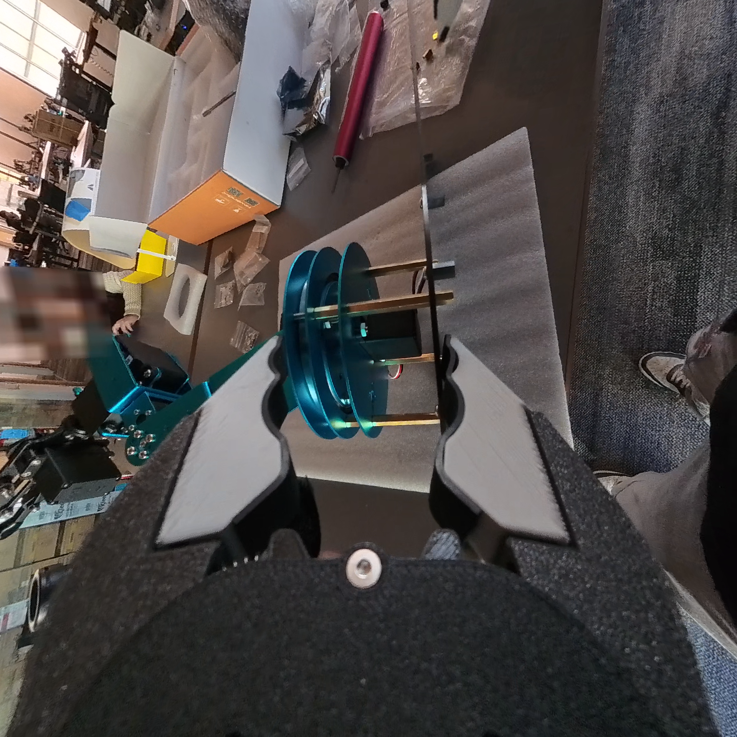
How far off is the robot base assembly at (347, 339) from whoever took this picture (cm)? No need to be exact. 14
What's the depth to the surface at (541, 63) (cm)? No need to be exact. 24
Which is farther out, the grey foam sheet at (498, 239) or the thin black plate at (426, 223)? grey foam sheet
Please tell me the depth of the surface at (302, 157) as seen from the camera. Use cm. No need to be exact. 42
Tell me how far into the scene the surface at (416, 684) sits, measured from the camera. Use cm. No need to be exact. 4
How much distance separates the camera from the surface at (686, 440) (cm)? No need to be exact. 92
